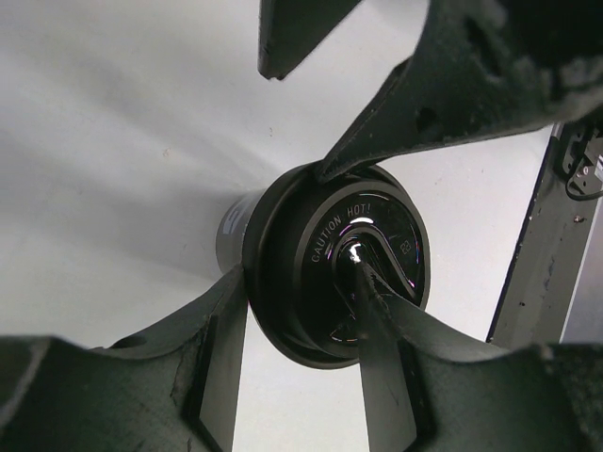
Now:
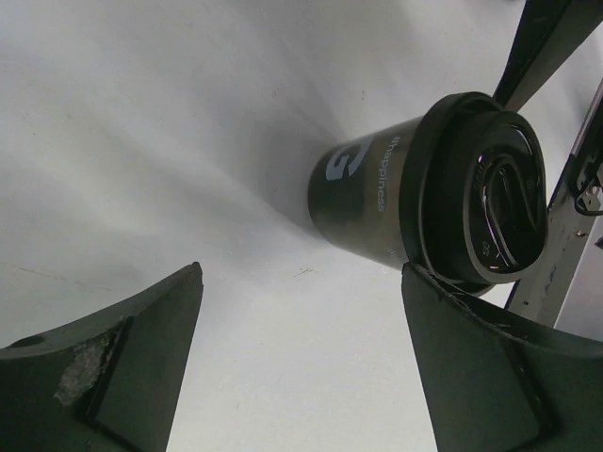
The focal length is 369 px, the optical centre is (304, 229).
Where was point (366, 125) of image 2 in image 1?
[281, 163]
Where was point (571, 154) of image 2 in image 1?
[552, 137]
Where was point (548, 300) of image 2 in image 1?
[551, 297]
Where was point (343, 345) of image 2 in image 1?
[294, 387]
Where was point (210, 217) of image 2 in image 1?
[116, 289]
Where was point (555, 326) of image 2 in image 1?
[566, 322]
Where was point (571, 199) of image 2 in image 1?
[560, 184]
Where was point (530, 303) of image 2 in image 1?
[528, 303]
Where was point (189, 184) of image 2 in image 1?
[87, 262]
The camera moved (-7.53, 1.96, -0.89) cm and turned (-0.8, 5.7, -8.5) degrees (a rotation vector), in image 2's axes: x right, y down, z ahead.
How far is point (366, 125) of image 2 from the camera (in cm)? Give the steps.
Match in image 1: (281, 163)
Lens distortion: small
With the camera's turn undone = (281, 163) rotated by (0.8, -5.7, 8.5) degrees = (254, 152)
Disparity in x = 254 − 366 = -112 px
Pixels from centre = 254 − 304 = -50 px
Depth = (focal length × move right − pixels from centre × move ahead) ÷ disparity = (369 × (-7.53) − (-50) × (-0.89)) ÷ (-112) = (-2778.57 − 44.5) ÷ (-112) = -2823.07 ÷ (-112) = 25.2 cm
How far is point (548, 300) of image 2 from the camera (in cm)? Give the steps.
Match in image 1: (551, 297)
Lens distortion: small
With the camera's turn undone = (551, 297) rotated by (0.8, -5.7, 8.5) degrees = (489, 319)
Disparity in x = 489 − 548 = -59 px
Pixels from centre = 489 − 304 = 185 px
Depth = (focal length × move right − pixels from centre × move ahead) ÷ disparity = (369 × (-7.53) − 185 × (-0.89)) ÷ (-59) = (-2778.57 − (-164.65)) ÷ (-59) = -2613.92 ÷ (-59) = 44.3 cm
